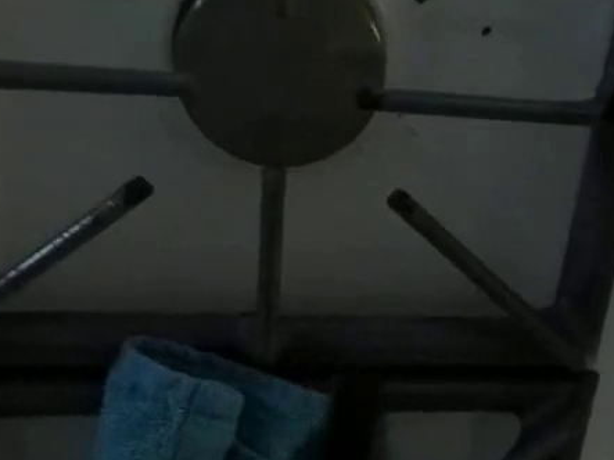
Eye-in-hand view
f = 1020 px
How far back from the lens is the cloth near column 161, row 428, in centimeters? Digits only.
34.9
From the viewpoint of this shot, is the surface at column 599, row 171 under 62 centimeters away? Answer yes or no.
Yes.
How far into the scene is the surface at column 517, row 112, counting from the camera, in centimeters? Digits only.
34.4
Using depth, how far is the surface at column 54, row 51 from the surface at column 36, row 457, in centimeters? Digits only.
15.2
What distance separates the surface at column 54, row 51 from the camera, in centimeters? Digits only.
33.7
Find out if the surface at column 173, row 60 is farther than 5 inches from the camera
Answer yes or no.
Yes.
